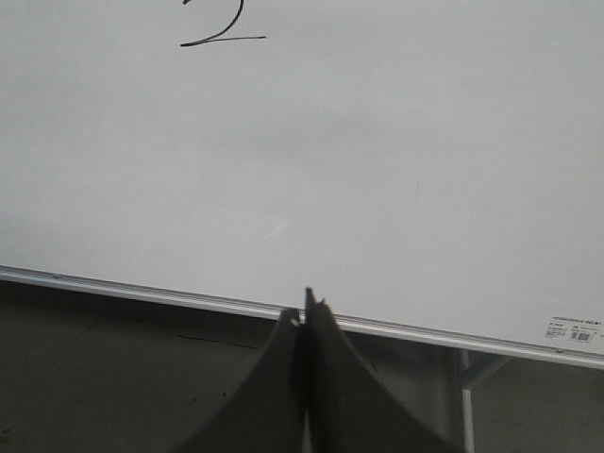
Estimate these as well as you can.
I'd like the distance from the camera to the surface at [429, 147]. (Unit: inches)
The camera is 15.6 in from the surface at [429, 147].

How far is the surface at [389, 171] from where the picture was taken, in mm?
Its depth is about 409 mm.

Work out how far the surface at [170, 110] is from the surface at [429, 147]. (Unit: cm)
Close to 22.7 cm.

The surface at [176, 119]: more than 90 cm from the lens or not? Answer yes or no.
No

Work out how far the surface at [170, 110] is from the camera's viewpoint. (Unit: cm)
Estimated at 40.7 cm.

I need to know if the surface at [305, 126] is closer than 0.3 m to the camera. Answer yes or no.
No

